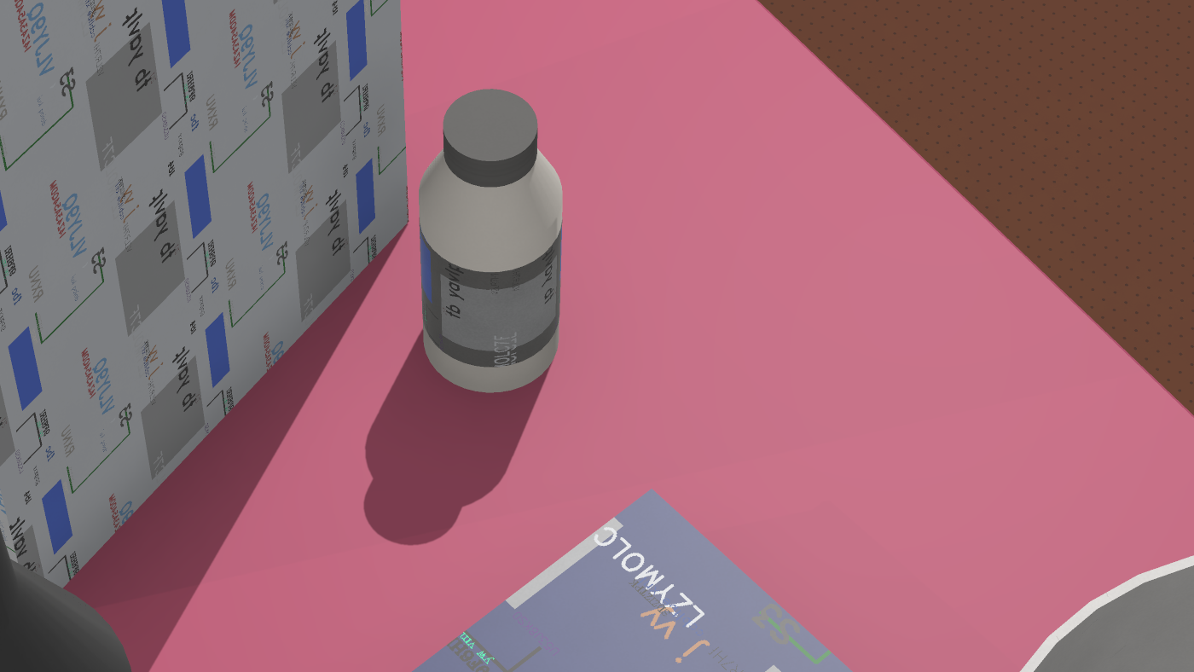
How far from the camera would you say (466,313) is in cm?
100.4

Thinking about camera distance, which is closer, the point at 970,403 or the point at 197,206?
the point at 197,206

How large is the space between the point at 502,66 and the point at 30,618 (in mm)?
456

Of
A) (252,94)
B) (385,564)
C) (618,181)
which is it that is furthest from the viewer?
(618,181)

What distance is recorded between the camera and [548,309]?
1.02 meters

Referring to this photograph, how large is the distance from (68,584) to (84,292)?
12.9 centimetres

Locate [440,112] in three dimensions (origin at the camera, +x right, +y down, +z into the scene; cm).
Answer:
(-5.7, -8.2, 111.2)

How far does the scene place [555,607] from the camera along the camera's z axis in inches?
37.55

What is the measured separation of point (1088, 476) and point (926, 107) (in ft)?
3.78

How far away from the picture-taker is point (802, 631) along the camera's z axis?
951 millimetres

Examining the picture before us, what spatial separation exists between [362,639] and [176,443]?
0.306 feet

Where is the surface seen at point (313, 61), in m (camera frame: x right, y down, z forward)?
(-0.089, -0.086, 0.956)

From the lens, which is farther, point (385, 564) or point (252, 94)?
point (385, 564)

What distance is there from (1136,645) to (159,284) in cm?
31.7

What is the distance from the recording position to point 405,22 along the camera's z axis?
1.14 m

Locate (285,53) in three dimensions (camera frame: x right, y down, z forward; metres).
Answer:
(-0.096, -0.087, 0.937)

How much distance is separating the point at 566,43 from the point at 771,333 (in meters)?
0.15

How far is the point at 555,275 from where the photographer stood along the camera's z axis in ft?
3.31

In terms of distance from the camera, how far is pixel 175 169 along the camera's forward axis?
35.94 inches

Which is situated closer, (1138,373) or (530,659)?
(530,659)

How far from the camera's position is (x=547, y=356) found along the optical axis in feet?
3.41

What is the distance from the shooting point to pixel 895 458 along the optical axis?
3.368 ft

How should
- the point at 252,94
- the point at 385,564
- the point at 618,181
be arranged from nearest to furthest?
the point at 252,94
the point at 385,564
the point at 618,181
